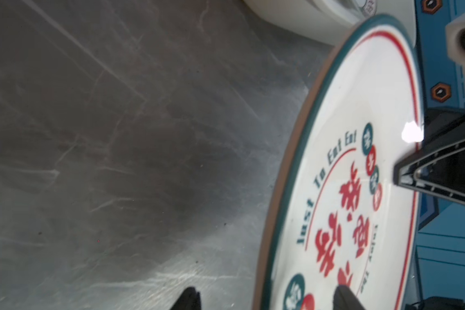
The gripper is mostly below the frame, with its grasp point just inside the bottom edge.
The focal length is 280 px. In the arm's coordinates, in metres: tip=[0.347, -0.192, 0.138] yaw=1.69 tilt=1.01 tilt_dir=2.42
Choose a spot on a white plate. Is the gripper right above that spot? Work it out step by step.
White plate: pixel (340, 222)
Where the gripper would land: (109, 250)
Error right in the picture ≈ 0.064 m
Error up in the picture ≈ 0.020 m
Picture right, in the arm's axes = (cos(yaw), sin(yaw)) = (cos(1.69), sin(1.69)) = (-0.119, 0.993)
Picture up, in the arm's axes = (-sin(yaw), cos(yaw)) = (-0.993, -0.119)
Move = error right × picture right + error up × picture up = 0.064 × (-0.119, 0.993) + 0.020 × (-0.993, -0.119) = (-0.027, 0.061) m
New position = tip + move = (0.347, -0.192) + (-0.027, 0.061) = (0.320, -0.131) m
Distance to move = √((-0.027)² + 0.061²) = 0.067 m
Lined up (within 0.02 m)? 0.067 ≥ 0.02, so no
